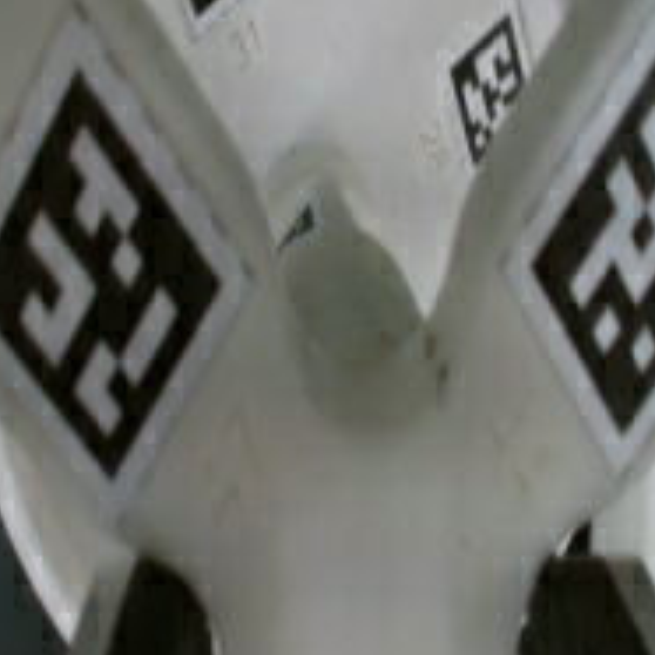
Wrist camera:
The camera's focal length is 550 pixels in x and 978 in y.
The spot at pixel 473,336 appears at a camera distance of 6 centimetres.
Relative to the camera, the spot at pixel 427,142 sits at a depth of 17 centimetres.
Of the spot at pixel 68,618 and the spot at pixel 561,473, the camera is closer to the spot at pixel 561,473.
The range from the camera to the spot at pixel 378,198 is 18 centimetres.
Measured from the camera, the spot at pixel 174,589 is 7 centimetres away.
